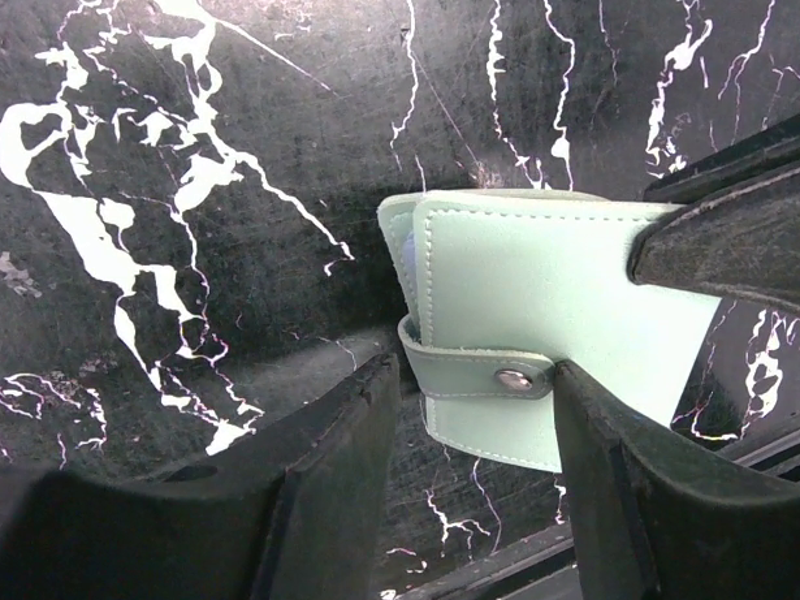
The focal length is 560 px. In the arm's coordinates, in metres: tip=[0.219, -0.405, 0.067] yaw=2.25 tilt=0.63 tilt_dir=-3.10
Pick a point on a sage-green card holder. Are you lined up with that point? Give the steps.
Sage-green card holder: pixel (524, 298)
Going straight down, the gripper lands at: (472, 371)
Error right in the picture ≈ 0.007 m
Error up in the picture ≈ 0.026 m
Picture right, in the arm's axes = (cos(yaw), sin(yaw)) = (cos(2.25), sin(2.25)) = (-0.628, 0.778)
Picture up, in the arm's axes = (-sin(yaw), cos(yaw)) = (-0.778, -0.628)
Move = error right · picture right + error up · picture up = 0.007 · (-0.628, 0.778) + 0.026 · (-0.778, -0.628) = (-0.025, -0.011) m
New position = tip + move = (0.219, -0.405) + (-0.025, -0.011) = (0.194, -0.416) m
Length of the move = √((-0.025)² + (-0.011)²) = 0.027 m
Lined up (within 0.02 m)? 0.027 ≥ 0.02, so no
